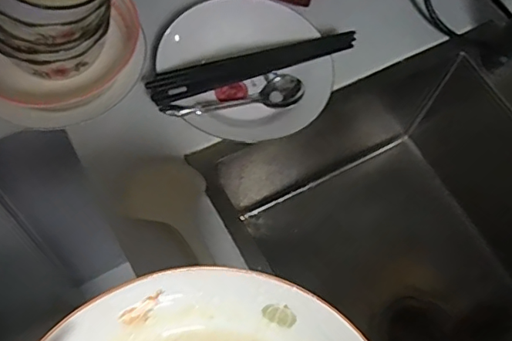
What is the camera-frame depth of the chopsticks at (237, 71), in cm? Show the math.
Opposite edges: (150, 95), (354, 31)
Actual span across the line of sight ≈ 24.0 cm
Span in the image = sqrt((354 - 150)^2 + (95 - 31)^2) = 214 px
Focal length ≈ 520 px
Depth = focal length * actual span / span in the image = 520 * 24.0 / 214 = 58.3 cm
